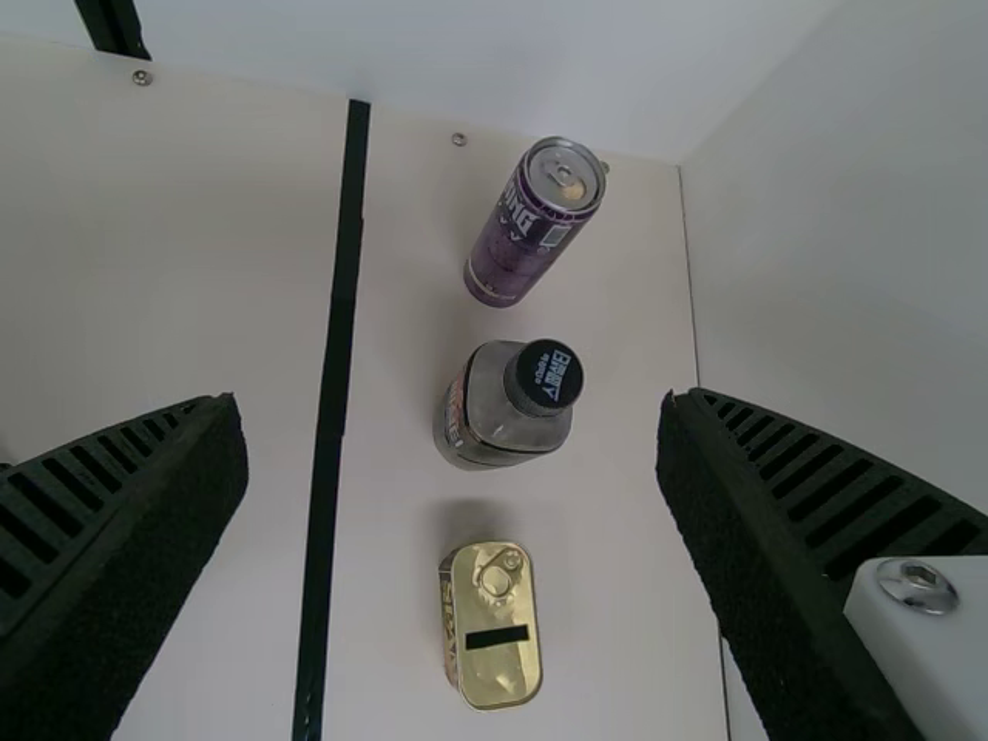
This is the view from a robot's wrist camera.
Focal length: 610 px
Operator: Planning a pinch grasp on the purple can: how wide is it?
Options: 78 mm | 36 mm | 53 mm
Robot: 53 mm
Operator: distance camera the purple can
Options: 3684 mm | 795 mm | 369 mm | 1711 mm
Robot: 369 mm
